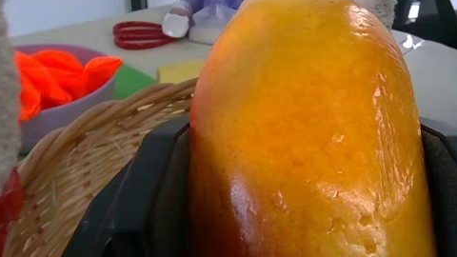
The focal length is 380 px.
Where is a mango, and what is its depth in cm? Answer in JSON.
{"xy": [312, 155], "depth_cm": 6.8}
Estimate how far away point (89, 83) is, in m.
0.314
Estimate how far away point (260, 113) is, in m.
0.073
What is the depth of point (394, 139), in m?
0.075
